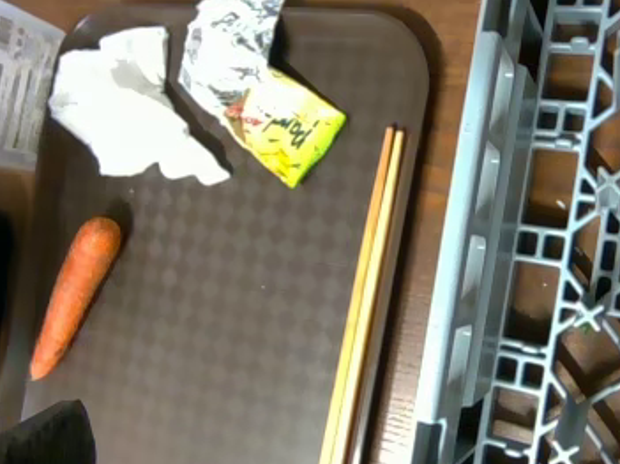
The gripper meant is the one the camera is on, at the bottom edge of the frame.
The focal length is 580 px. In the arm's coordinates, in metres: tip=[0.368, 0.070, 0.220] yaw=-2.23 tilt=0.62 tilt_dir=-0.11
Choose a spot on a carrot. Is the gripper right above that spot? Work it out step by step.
Carrot: pixel (94, 247)
Where the gripper would land: (543, 342)
Gap right in the image ≈ -0.297 m
Gap up in the image ≈ 0.053 m
Image right, in the arm's axes = (cos(yaw), sin(yaw)) = (cos(-2.23), sin(-2.23)) = (-0.612, -0.790)
Image up, in the arm's axes = (-sin(yaw), cos(yaw)) = (0.790, -0.612)
Move = gap right * image right + gap up * image up = -0.297 * (-0.612, -0.790) + 0.053 * (0.790, -0.612) = (0.224, 0.202) m
Goal = tip + move = (0.368, 0.070) + (0.224, 0.202) = (0.592, 0.272) m
Distance to move = sqrt(0.224^2 + 0.202^2) = 0.302 m
Lined up (within 0.02 m)? 0.302 >= 0.02, so no
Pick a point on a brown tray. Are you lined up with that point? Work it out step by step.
Brown tray: pixel (196, 369)
Where the gripper would land: (543, 342)
Gap right in the image ≈ -0.227 m
Gap up in the image ≈ -0.028 m
Image right, in the arm's axes = (cos(yaw), sin(yaw)) = (cos(-2.23), sin(-2.23)) = (-0.612, -0.790)
Image up, in the arm's axes = (-sin(yaw), cos(yaw)) = (0.790, -0.612)
Move = gap right * image right + gap up * image up = -0.227 * (-0.612, -0.790) + (-0.028) * (0.790, -0.612) = (0.117, 0.196) m
Goal = tip + move = (0.368, 0.070) + (0.117, 0.196) = (0.485, 0.266) m
Distance to move = sqrt(0.117^2 + 0.196^2) = 0.228 m
Lined up (within 0.02 m)? 0.228 >= 0.02, so no
